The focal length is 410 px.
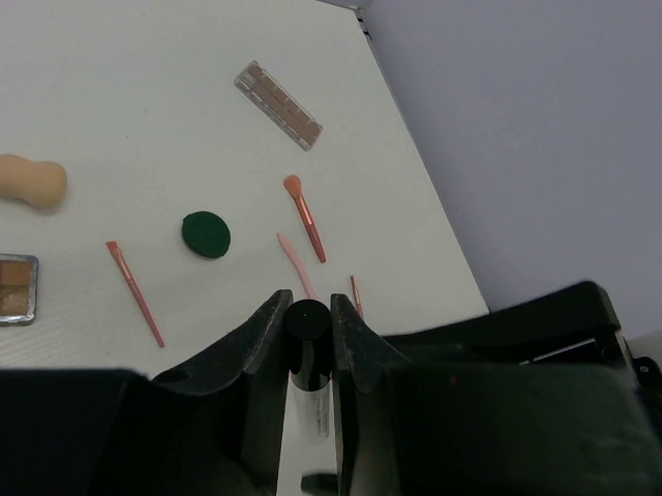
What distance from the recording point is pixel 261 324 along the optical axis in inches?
4.24

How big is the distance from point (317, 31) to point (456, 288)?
1.597 ft

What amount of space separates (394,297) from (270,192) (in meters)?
0.23

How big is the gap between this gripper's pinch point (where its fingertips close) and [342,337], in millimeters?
52

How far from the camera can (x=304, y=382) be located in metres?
0.13

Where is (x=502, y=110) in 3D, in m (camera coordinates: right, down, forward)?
(0.302, -0.249, 0.691)

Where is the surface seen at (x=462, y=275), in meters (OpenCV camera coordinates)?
(0.239, 0.037, 0.710)

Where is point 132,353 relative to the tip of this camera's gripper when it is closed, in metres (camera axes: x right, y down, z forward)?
(-0.157, 0.067, 0.187)

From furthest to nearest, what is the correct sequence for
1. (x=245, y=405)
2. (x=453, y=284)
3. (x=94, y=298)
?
1. (x=453, y=284)
2. (x=94, y=298)
3. (x=245, y=405)

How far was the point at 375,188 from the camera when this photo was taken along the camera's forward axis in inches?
24.69

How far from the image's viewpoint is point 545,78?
63.7cm

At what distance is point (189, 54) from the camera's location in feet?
1.56

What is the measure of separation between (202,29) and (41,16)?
176 mm

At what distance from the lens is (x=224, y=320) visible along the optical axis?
398mm

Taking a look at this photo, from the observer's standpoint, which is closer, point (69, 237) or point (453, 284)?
point (69, 237)

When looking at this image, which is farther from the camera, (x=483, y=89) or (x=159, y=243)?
(x=483, y=89)

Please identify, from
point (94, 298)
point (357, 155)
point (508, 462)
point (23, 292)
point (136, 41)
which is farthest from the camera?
point (357, 155)

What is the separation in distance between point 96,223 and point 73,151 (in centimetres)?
7.0

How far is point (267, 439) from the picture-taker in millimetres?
88

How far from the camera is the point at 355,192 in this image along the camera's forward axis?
591 mm

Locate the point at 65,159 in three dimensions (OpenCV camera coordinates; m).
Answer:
(-0.229, -0.083, 0.350)

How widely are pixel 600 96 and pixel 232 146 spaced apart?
1.787ft

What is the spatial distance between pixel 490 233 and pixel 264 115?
473 mm

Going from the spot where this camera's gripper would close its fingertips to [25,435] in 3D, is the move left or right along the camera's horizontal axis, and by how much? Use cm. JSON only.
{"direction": "left", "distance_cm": 1.7}

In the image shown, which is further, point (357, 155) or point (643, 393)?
point (357, 155)

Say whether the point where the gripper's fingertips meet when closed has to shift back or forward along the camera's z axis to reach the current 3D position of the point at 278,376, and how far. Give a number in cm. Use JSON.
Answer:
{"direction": "back", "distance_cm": 4.2}

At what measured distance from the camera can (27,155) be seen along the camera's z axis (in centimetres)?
33.2
